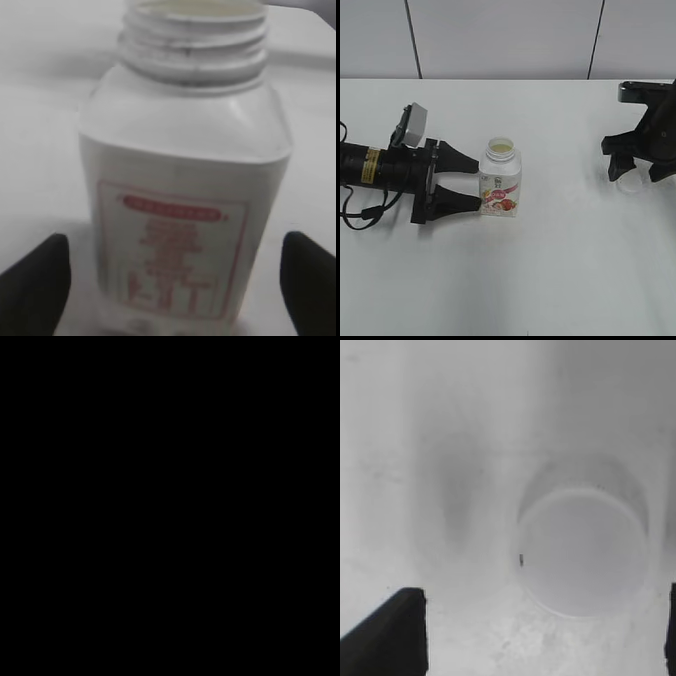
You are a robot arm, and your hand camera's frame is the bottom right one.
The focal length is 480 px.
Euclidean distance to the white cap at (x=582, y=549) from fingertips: 3.0 cm
